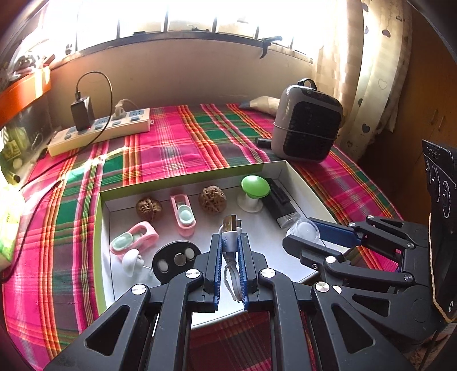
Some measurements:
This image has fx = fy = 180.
Query: Which side of the walnut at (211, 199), right or left as the camera sees it, would you poke so that it slides closer to the white power strip?
Result: right
Query: If I nudge the walnut closer to the white power strip, which way does it travel in the photo, left or right?
Result: left
Query: If the walnut were put where the white power strip is and the white power strip where the walnut is, would the white power strip be moving away from the camera?
Result: no
